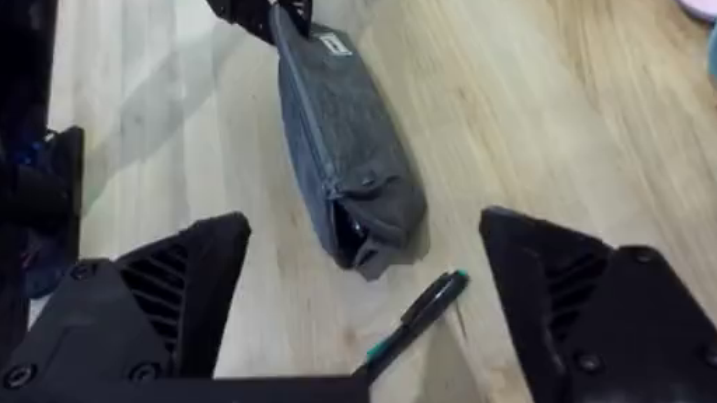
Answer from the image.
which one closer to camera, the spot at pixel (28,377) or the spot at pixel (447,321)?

The spot at pixel (28,377).

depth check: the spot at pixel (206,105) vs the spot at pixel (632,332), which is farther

The spot at pixel (206,105).

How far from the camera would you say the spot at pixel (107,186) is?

About 570 mm.

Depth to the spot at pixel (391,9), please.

About 472 mm.

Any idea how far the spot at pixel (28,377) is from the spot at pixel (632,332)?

About 131 mm.

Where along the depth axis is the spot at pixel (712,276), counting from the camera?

About 296 mm.

